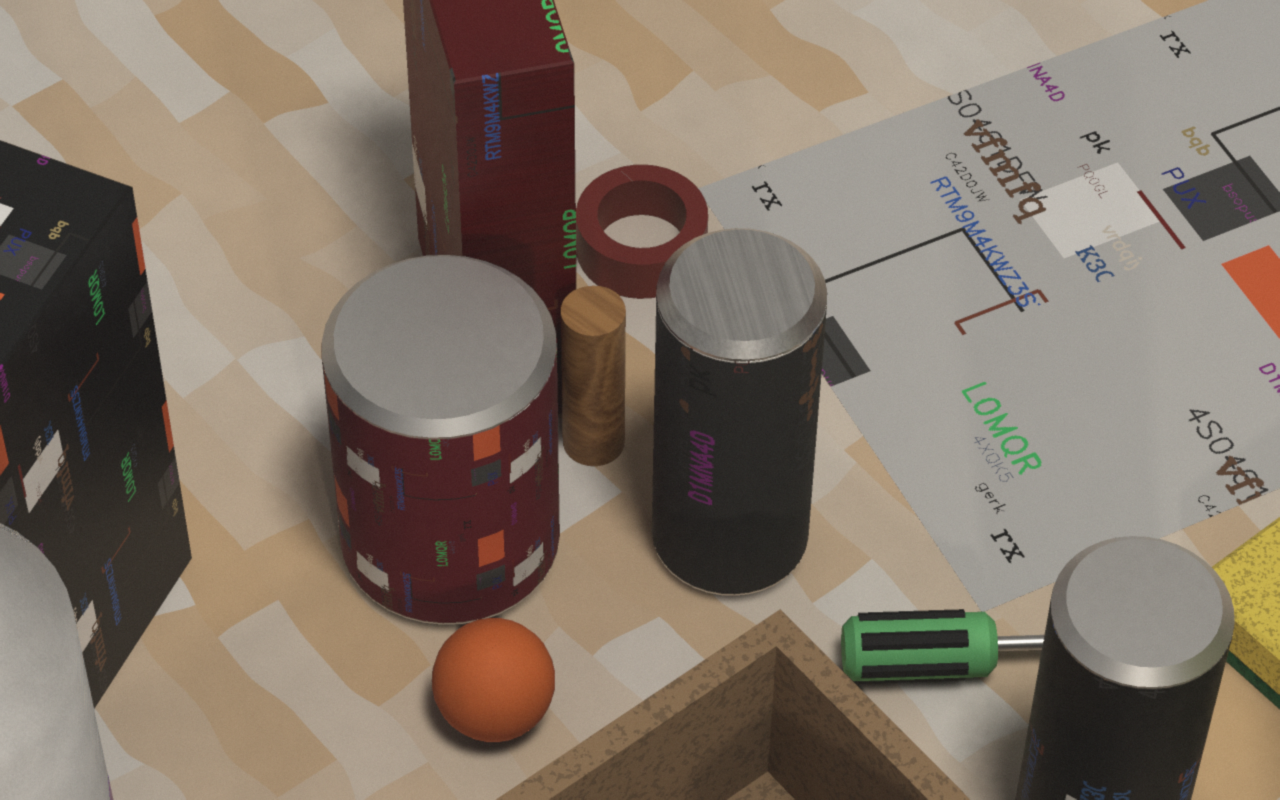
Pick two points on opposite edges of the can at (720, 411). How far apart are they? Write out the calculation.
True size ~ 5.2 cm
Opposite edges: (654, 409), (817, 414)
Size in the image = sqrt((817 - 654)**2 + (414 - 409)**2) = 163 px
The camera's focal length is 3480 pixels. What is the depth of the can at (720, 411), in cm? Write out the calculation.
Depth = focal length * true size / size in the image = 3480 * 5.2 / 163 = 111.0 cm
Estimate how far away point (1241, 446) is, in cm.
120.7
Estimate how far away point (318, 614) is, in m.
1.16
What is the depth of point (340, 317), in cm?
109.7
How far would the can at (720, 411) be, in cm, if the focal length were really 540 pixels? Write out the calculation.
Depth = focal length * true size / size in the image = 540 * 5.2 / 163 = 17.2 cm
